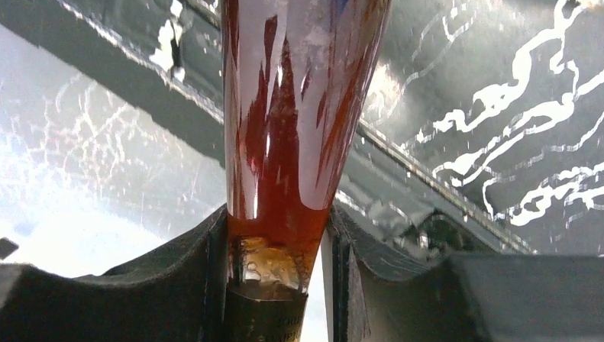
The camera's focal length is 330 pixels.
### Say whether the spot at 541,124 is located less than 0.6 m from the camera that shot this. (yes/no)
Yes

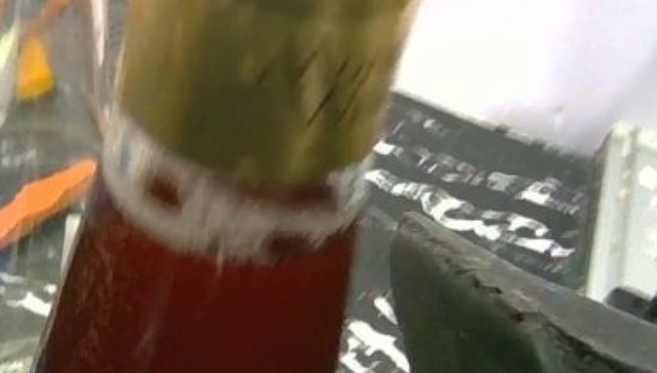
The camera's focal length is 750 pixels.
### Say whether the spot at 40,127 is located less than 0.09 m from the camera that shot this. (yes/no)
No

